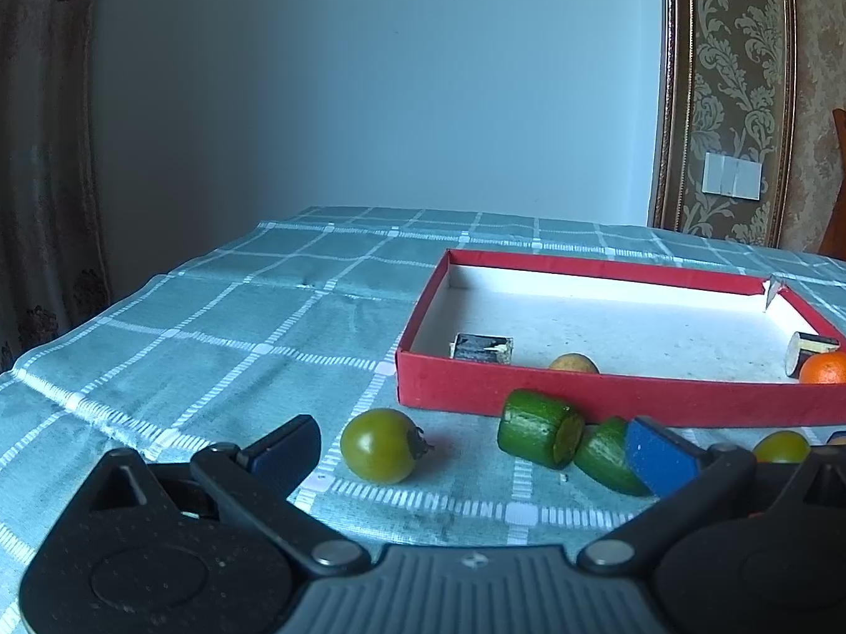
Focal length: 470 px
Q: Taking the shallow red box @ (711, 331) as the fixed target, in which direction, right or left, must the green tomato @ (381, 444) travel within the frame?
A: right
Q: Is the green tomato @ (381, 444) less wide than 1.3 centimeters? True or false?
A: false
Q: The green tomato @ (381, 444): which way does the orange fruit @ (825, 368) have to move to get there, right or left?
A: left
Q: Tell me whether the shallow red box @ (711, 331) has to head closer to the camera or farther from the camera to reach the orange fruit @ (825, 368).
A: closer
